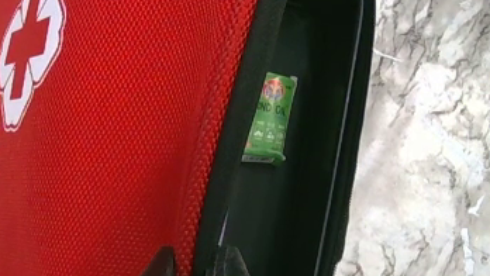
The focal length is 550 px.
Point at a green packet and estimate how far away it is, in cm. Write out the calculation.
Location: (266, 138)
Opposite edges: (262, 162), (277, 75)
Apparent span = sqrt((277 - 262)^2 + (162 - 75)^2) = 88 px
Actual span: about 5.9 cm
Depth = focal length * actual span / apparent span = 550 * 5.9 / 88 = 36.9 cm
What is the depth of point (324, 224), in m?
0.32
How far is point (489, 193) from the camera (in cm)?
41.7
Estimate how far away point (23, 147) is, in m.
0.19
